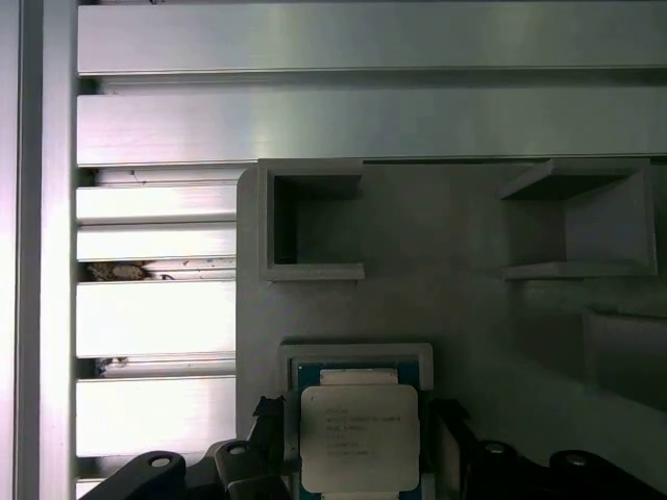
Q: Estimate, in the real 3D scene, the distance from point (474, 93) to point (339, 103). [millimeters]
A: 59 mm
Q: Estimate, in the real 3D scene, the distance from point (187, 374) to point (137, 94). [millimeters]
A: 121 mm
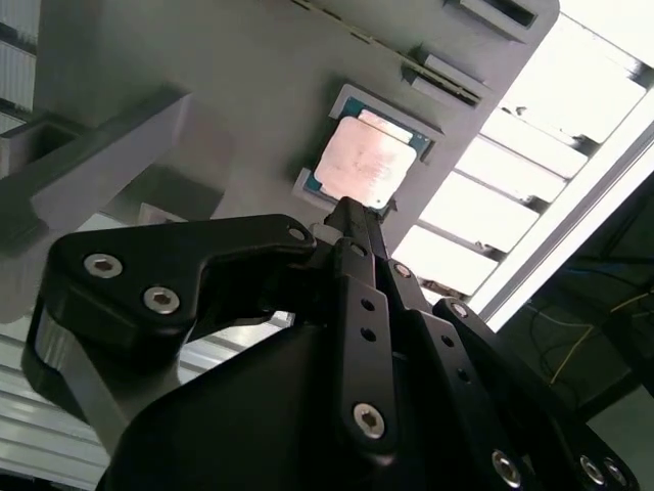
Q: Estimate, in the real 3D scene, the distance from point (522, 41) to point (576, 474). [millimeters]
A: 161 mm
Q: Estimate, in the real 3D scene, the distance from point (129, 315) to point (113, 103). [millimeters]
A: 188 mm
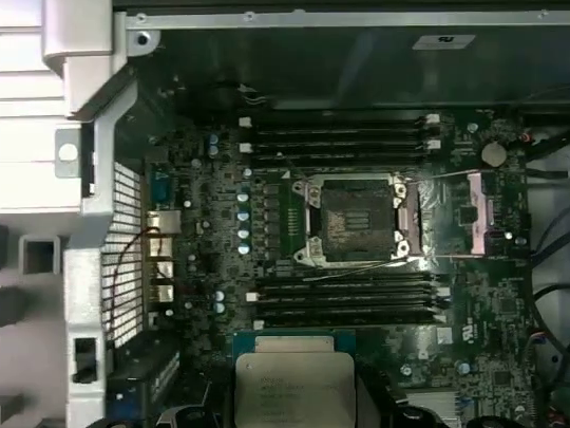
Q: Estimate, in the real 3D scene, the distance from point (194, 416) to point (371, 128). [millimeters]
A: 287 mm
Q: Estimate, in the real 3D scene, the distance from point (365, 17) to point (295, 70). [millimeters]
A: 75 mm
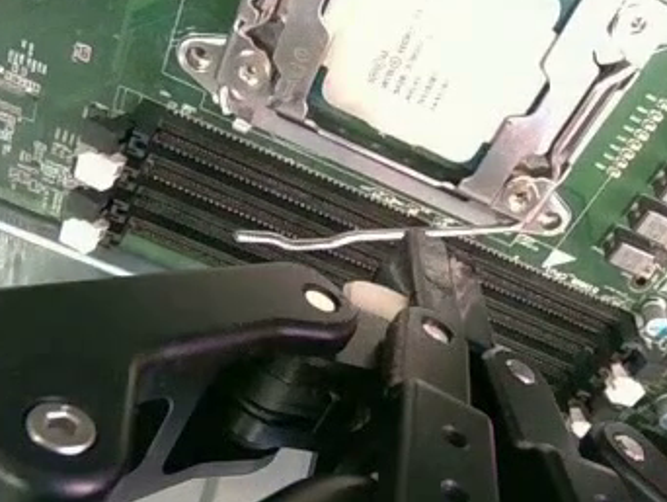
Q: Estimate, in the real 3D scene, the distance from point (558, 254) to point (192, 471). [millimeters]
A: 132 mm
Q: Estimate, in the real 3D scene, the distance from point (65, 317) to point (515, 51). [millimeters]
A: 119 mm
